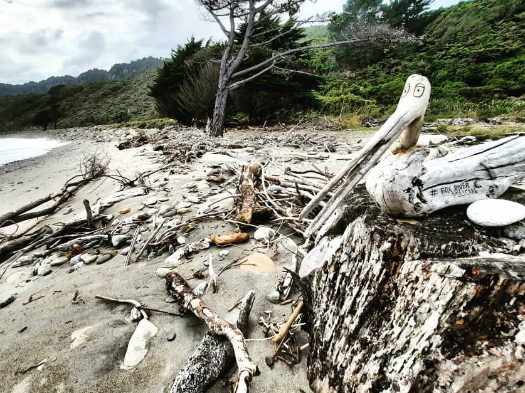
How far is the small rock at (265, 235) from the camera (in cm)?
270.5
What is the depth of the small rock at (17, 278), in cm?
271.7
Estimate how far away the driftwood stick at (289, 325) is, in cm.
155.6
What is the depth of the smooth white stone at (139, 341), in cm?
170.6
